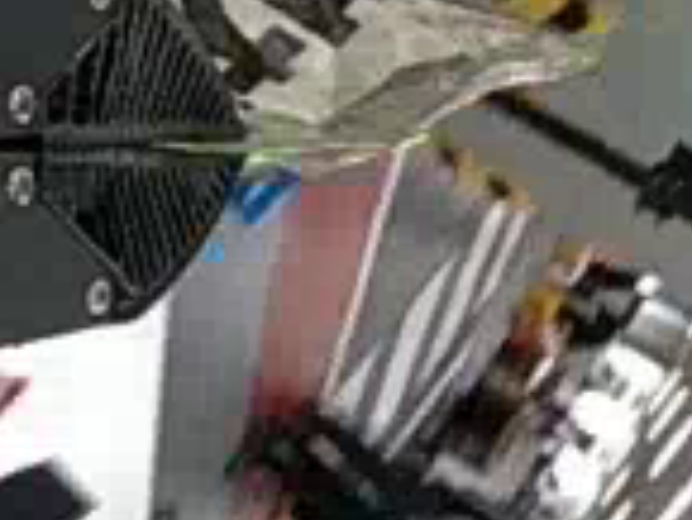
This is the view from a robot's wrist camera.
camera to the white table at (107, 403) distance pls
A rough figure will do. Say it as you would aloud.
one hundred thirty-five centimetres
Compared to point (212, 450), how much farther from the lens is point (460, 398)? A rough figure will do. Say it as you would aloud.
seven hundred thirty-two centimetres
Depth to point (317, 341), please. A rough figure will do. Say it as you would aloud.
five hundred twelve centimetres
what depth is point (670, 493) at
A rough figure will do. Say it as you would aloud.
one thousand seventy-three centimetres
